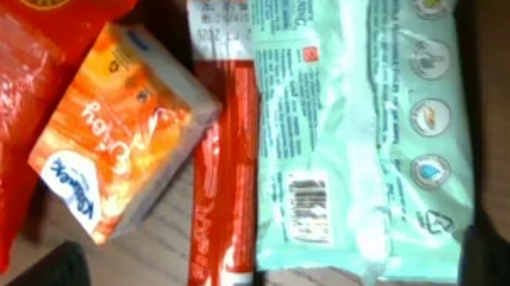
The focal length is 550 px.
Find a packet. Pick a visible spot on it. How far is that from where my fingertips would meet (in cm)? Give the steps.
Where the fingertips would meet: pixel (259, 282), depth ≈ 9.5 cm
Packet: pixel (365, 158), depth ≈ 18.8 cm
Ahead = object depth - fingertip depth = 18.8 - 9.5 = 9.3 cm
Right of the fingertips ≈ 3.6 cm
Down from the fingertips ≈ -0.8 cm
Total distance = sqrt(ahead^2 + right^2 + down^2) = sqrt(9.3^2 + 3.6^2 + (-0.8)^2) = 10.0 cm
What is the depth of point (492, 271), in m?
0.081
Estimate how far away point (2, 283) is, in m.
0.269
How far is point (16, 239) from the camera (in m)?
0.264
